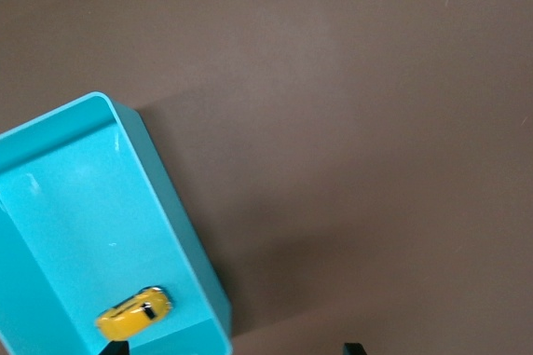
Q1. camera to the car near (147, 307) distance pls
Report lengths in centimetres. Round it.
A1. Around 47 cm.

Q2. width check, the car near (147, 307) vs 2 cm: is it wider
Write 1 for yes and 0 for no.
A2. 1

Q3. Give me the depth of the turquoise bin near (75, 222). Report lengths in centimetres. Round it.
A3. Around 48 cm.

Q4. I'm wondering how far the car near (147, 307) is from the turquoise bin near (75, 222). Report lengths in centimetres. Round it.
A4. Around 15 cm.

